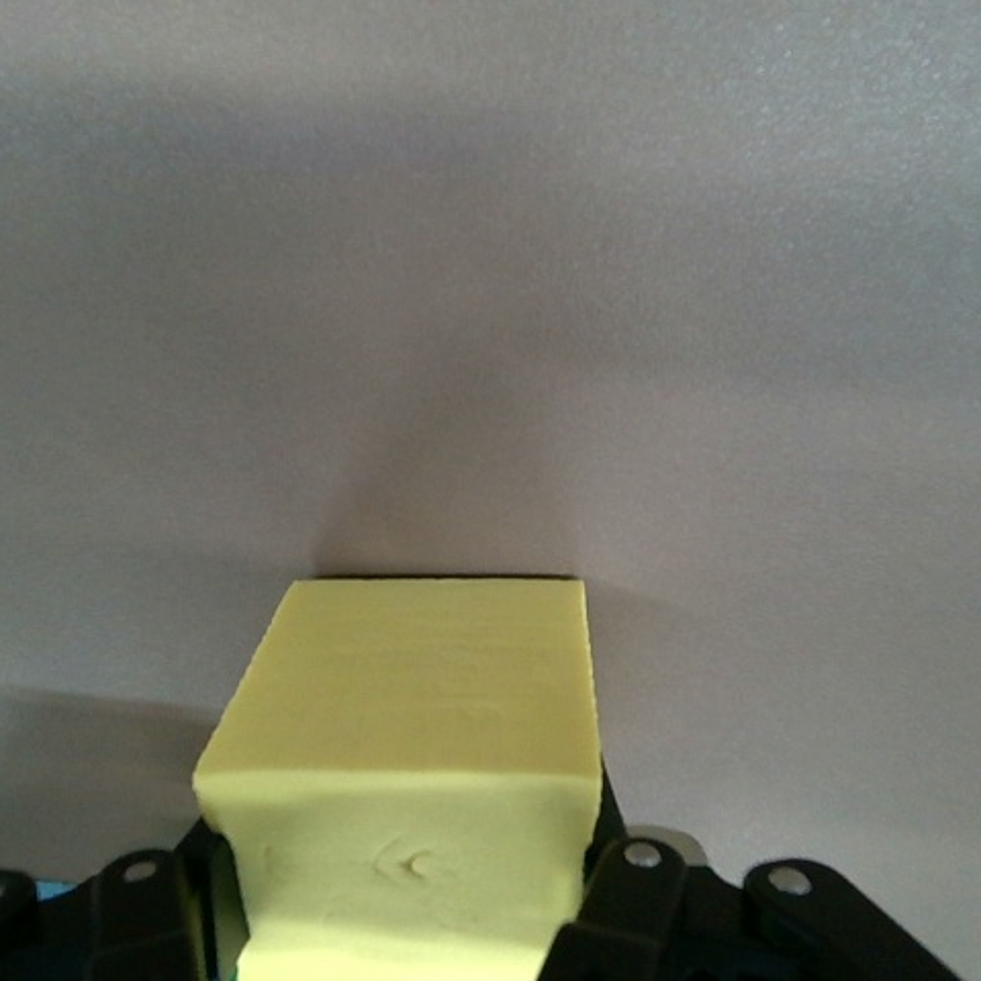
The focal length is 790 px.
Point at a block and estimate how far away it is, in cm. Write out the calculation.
Position in the image: (399, 775)
Endpoints: (195, 779), (599, 779)
Apparent size = 599 - 195 = 404 px
True size: about 6.0 cm
Depth = focal length * true size / apparent size = 790 * 6.0 / 404 = 11.7 cm
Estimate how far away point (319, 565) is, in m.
0.173
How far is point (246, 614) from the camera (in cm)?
18.0
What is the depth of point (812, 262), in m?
0.140
